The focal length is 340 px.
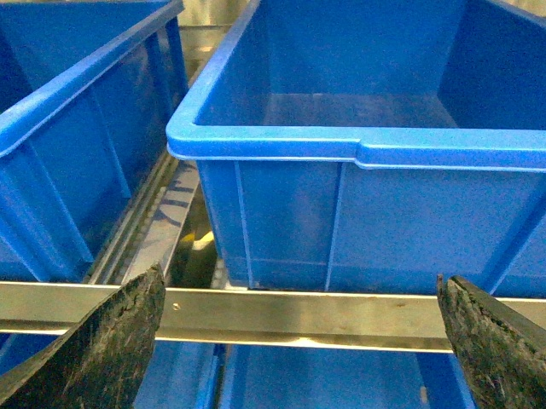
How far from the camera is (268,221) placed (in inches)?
9.67

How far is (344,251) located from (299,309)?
61 mm

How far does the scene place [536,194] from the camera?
20.8cm

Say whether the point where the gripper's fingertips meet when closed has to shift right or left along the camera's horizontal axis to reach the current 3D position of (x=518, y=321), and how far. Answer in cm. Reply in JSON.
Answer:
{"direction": "right", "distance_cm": 4.6}

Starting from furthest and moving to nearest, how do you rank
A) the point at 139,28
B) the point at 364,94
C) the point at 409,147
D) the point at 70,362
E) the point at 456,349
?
the point at 364,94, the point at 139,28, the point at 409,147, the point at 456,349, the point at 70,362

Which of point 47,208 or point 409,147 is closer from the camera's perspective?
point 409,147

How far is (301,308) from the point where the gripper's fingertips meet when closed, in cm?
18.4

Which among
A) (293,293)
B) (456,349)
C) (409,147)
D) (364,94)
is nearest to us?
(456,349)

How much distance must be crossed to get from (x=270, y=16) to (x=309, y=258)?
463mm

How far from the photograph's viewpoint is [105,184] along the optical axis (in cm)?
36.0

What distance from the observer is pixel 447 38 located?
1.841 feet

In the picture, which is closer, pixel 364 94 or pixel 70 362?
pixel 70 362

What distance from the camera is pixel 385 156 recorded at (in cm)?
18.1

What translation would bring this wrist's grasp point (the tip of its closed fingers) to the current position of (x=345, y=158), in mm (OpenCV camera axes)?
(33, -50, 88)

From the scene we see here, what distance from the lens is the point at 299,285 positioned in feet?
0.985

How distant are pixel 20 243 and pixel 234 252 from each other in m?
0.166

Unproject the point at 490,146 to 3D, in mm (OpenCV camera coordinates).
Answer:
(113, -32, 175)

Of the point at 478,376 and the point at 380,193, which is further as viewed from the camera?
the point at 380,193

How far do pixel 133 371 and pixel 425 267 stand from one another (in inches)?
9.35

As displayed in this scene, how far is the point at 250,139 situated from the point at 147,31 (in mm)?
320

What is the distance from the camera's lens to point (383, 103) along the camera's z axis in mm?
606

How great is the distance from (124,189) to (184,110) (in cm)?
21.7

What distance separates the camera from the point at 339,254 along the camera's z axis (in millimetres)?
264

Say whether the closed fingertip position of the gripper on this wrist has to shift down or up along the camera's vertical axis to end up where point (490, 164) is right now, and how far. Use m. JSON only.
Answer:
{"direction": "up", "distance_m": 0.046}

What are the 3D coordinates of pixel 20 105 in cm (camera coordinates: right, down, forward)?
(-17.8, -7.3, 23.8)

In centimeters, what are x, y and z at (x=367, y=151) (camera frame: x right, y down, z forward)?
(5.0, -3.0, 18.0)

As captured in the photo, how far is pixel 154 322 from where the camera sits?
93 mm
